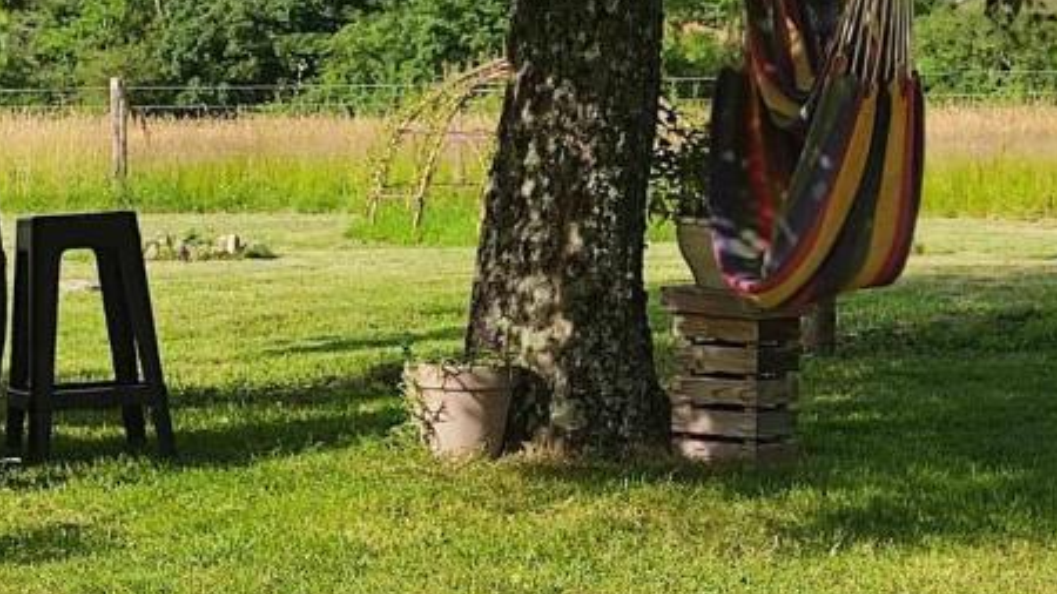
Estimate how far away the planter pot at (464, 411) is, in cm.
613.7
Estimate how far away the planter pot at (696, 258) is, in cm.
803.9
